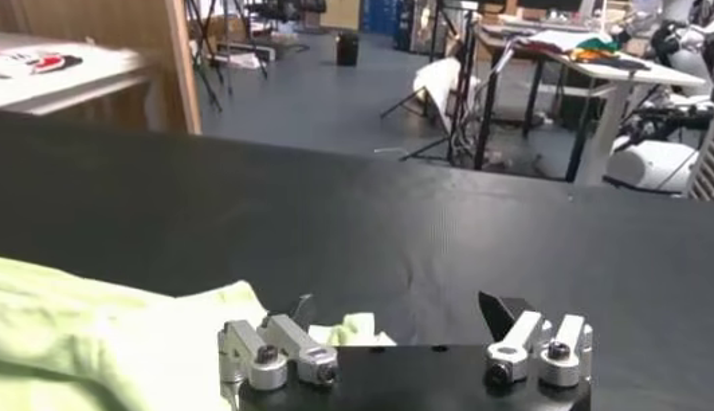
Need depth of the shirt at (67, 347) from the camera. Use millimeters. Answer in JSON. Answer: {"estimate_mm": 271}
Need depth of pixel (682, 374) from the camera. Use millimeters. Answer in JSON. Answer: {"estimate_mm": 294}
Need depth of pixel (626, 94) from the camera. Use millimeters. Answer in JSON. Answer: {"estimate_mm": 1382}
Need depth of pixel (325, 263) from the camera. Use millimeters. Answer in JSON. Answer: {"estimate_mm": 389}
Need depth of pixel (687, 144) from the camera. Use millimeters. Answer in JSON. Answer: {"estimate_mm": 2749}
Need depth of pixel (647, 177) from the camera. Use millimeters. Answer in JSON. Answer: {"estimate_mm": 2341}
